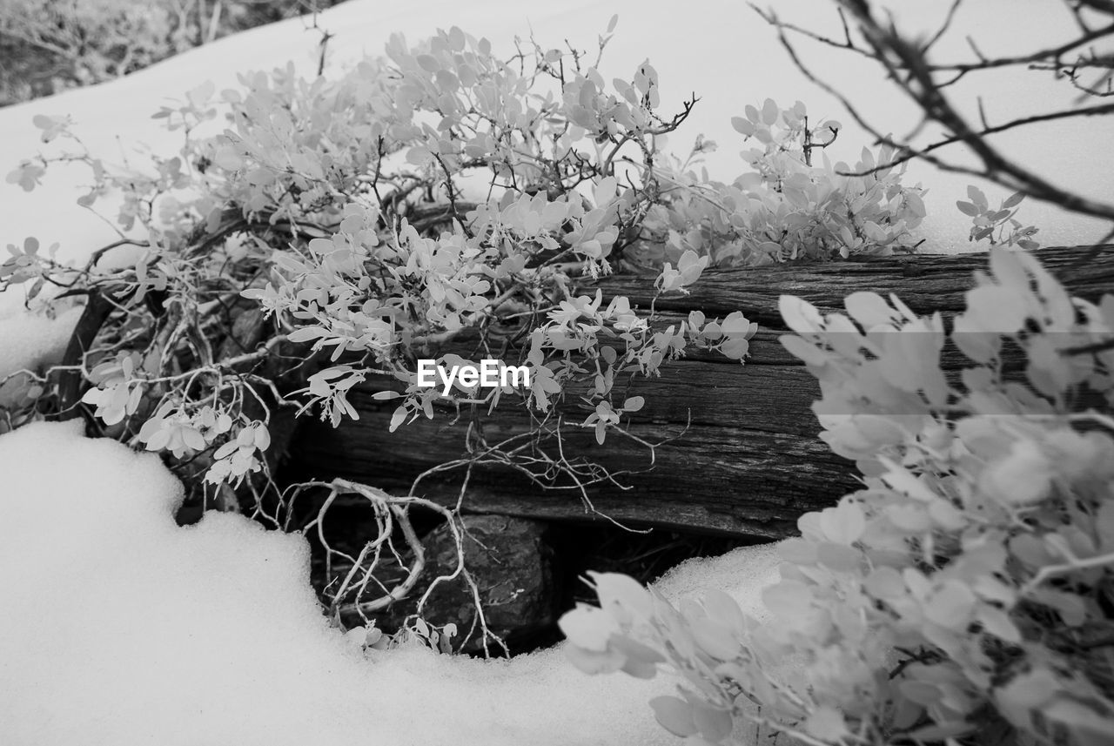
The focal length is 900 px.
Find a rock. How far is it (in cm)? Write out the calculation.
Pixel: (496, 578)
Edge pixels: (376, 615), (553, 569)
Span in pixels = √((553 - 376)² + (615 - 569)²) = 183 px
Actual span ≈ 15.7 cm
Depth = focal length × actual span / span in pixels = 900 × 15.7 / 183 = 77.2 cm
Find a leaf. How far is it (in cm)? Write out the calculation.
Pixel: (621, 593)
Edge pixels: (588, 575), (653, 608)
Span in pixels = √((653 - 588)² + (608 - 575)²) = 73 px
Actual span ≈ 3.6 cm
Depth = focal length × actual span / span in pixels = 900 × 3.6 / 73 = 44.4 cm
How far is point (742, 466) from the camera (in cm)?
72.3
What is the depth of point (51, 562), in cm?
72.7
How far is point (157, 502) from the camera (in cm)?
77.7
